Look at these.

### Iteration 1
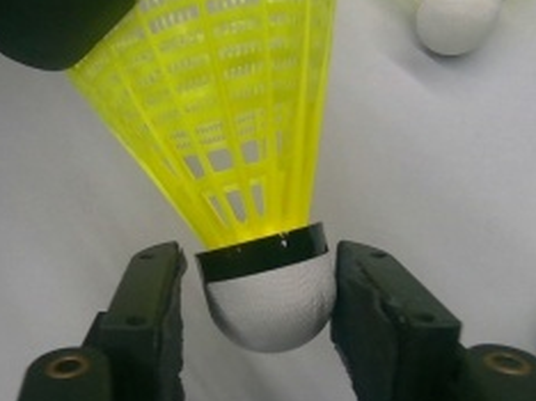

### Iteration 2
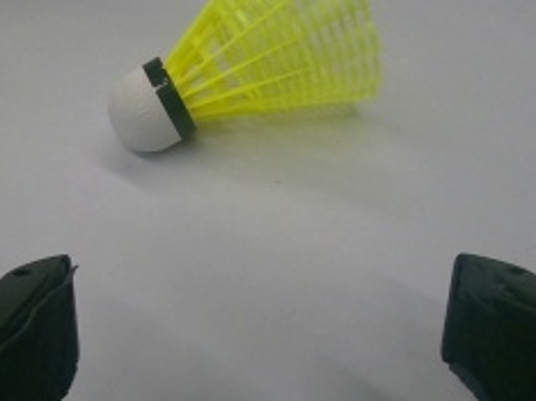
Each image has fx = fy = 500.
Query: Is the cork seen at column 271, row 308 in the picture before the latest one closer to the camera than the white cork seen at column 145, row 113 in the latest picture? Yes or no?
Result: Yes.
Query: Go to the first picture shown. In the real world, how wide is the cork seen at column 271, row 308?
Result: 0.020 meters.
